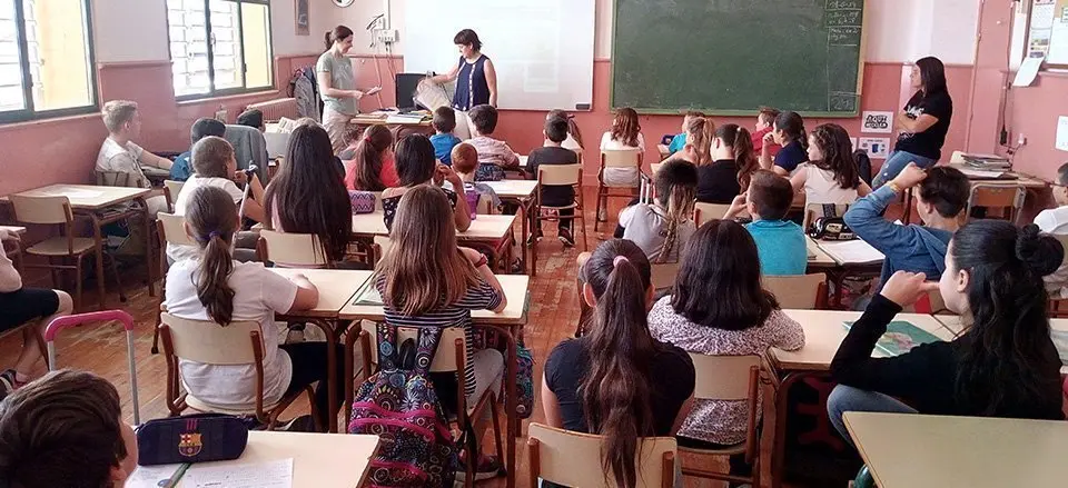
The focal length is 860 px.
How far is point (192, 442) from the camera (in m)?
1.763
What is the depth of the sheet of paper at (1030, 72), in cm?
643.0
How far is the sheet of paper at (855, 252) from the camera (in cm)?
381.2
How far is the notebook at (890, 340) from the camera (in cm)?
263.3
